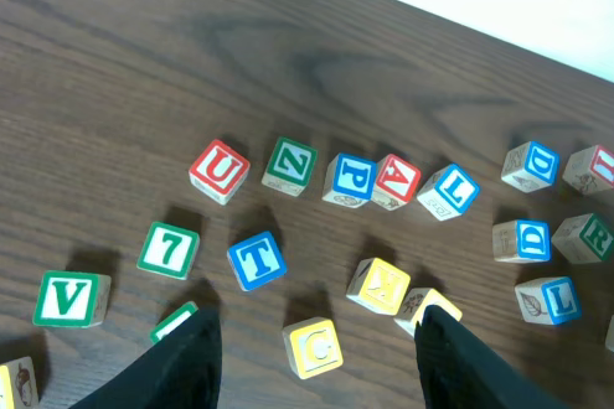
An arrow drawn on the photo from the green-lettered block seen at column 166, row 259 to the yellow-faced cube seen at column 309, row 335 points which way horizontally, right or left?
right

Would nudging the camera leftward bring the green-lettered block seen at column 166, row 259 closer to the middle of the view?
yes

